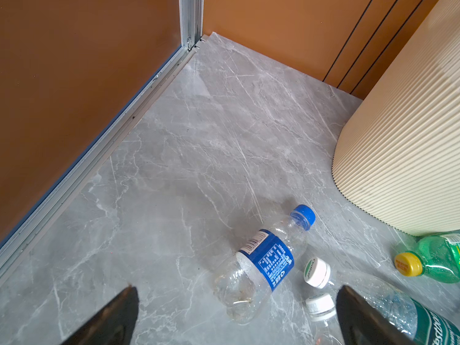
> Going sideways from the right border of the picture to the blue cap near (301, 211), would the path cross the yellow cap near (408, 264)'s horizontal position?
yes
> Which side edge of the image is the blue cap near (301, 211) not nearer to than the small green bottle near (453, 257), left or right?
right
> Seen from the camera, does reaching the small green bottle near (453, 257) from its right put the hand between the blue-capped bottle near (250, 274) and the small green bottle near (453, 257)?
no
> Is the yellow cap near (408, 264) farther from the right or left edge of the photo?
left
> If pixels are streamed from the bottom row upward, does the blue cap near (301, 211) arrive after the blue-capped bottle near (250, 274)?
yes
